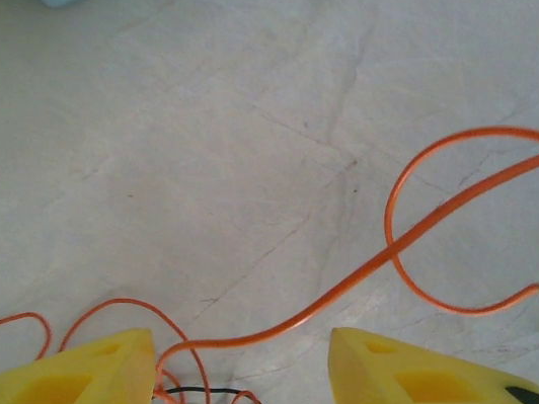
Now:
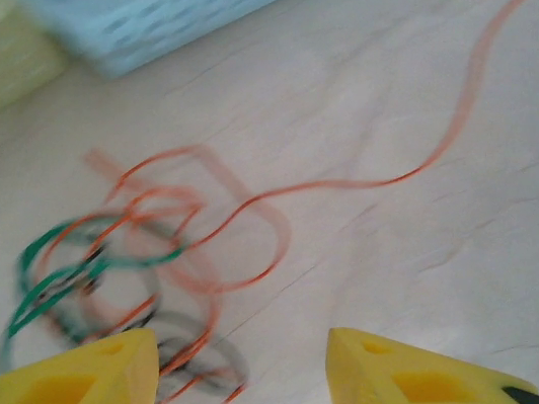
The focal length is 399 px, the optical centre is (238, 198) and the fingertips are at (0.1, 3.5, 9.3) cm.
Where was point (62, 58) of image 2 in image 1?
out of view
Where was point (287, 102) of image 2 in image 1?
[264, 42]
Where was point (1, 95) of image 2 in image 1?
out of view
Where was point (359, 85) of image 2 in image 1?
[342, 24]
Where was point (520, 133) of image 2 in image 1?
[502, 81]
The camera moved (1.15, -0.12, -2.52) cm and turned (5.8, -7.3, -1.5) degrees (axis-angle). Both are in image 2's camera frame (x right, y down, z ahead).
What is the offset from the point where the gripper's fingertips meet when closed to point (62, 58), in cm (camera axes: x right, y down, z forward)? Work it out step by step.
Match in image 1: out of view, so can't triangulate
Estimated depth ≈ 19.8 cm
Right of the camera ≈ -8.8 cm
Down from the camera ≈ -7.1 cm
From the fingertips = (right, down, depth) - fingertips = (-8.8, -7.1, 19.8) - (0.1, 3.5, 9.3) = (-8.9, -10.6, 10.5) cm
Between the fingers? no
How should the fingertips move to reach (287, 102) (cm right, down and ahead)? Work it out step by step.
Match in image 1: (264, 42)
Lens distortion: small
With the camera's turn undone = (264, 42) rotated by (-5.8, 7.3, 1.5) degrees = (318, 86)
Disparity in x = 318 - 287 = 31 px
Pixels from centre = 318 - 238 = 80 px
Depth = (focal length · move right - pixels from centre · move ahead) / disparity = (399 · 1.15 - 80 · (-2.52)) / 31 = (458.85 - (-201.6)) / 31 = 660.45 / 31 = 21.3 cm
Right of the camera = (x - centre x) · depth / focal length = (287 - 238) · 21.3 / 399 = 2.6 cm
Down from the camera = (y - centre y) · depth / focal length = (102 - 198) · 21.3 / 399 = -5.1 cm
From the fingertips = (right, down, depth) - fingertips = (2.6, -5.1, 21.3) - (0.1, 3.5, 9.3) = (2.5, -8.6, 12.0) cm
Between the fingers? no
